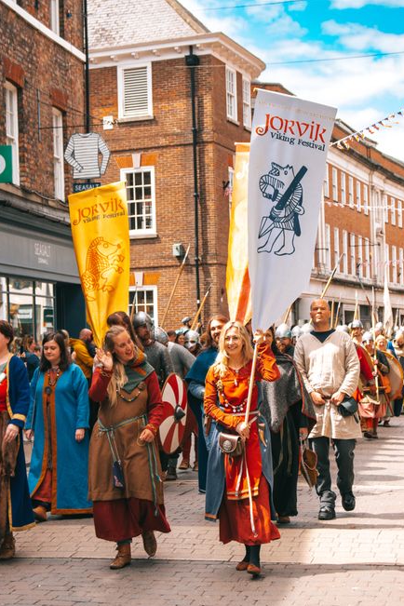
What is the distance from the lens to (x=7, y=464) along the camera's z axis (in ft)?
26.8

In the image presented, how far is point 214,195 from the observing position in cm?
3333

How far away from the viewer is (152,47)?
3382 cm

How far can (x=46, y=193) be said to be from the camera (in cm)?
2114

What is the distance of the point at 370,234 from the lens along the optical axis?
58451mm

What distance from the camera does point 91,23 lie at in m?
36.0

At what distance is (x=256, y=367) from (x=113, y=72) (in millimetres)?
28410

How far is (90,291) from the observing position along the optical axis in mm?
9751

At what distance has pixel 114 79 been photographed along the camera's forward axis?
34796 millimetres

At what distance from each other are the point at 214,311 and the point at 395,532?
24.4m

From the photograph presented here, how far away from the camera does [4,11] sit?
764 inches

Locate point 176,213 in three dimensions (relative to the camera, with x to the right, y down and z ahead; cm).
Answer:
(-81, -281, 3399)

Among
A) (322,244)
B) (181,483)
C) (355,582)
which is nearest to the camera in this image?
(355,582)

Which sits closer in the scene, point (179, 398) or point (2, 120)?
point (179, 398)

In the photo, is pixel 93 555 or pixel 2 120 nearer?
pixel 93 555

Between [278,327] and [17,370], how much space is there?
4.76m

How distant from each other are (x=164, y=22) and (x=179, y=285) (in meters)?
8.62

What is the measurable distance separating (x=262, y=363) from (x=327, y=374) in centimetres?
201

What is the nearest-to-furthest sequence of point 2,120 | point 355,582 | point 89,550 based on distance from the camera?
point 355,582
point 89,550
point 2,120

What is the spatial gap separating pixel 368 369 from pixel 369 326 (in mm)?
47710

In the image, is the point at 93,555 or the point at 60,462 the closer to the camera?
the point at 93,555

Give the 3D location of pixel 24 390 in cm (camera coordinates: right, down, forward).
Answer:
(-138, 68, 839)

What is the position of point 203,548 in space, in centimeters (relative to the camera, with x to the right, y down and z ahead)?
(1, 191, 840)
